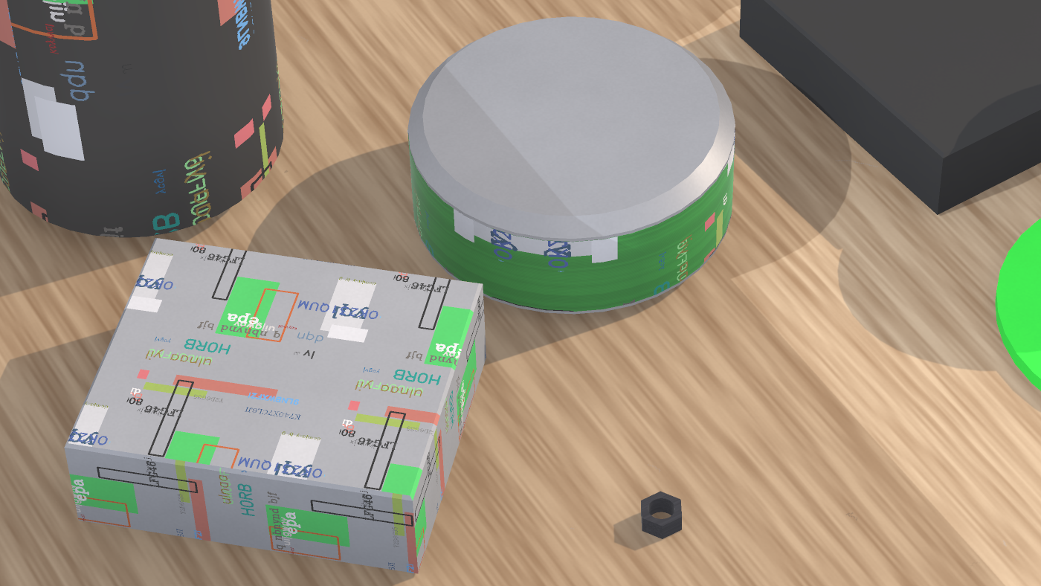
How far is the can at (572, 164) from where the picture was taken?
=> 78.0 cm
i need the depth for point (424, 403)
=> 73.3 cm
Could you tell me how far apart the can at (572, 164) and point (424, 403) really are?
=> 8.4 cm
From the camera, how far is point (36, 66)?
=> 77.0 cm
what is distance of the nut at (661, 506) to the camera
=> 74.2 cm
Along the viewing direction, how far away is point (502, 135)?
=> 78.8 cm
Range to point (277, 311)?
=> 75.5 cm
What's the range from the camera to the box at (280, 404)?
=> 73.3 cm
